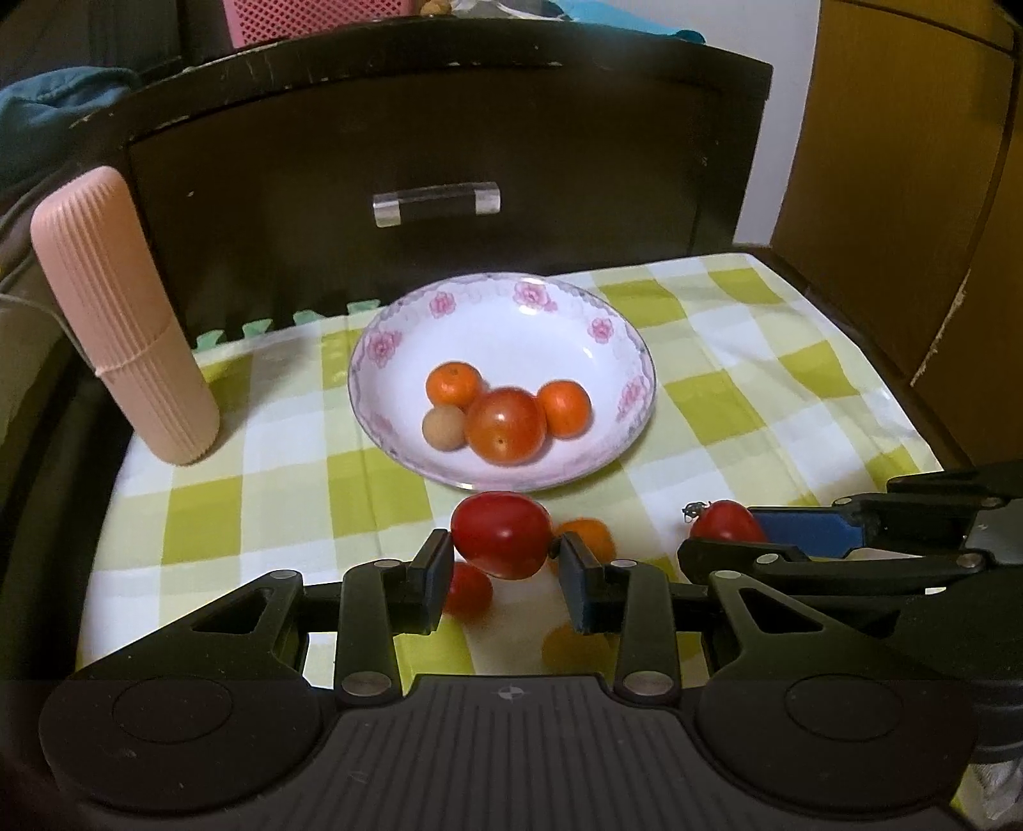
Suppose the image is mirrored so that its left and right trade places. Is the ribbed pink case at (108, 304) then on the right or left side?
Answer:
right
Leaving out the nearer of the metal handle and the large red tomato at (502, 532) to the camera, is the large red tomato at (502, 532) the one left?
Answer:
no
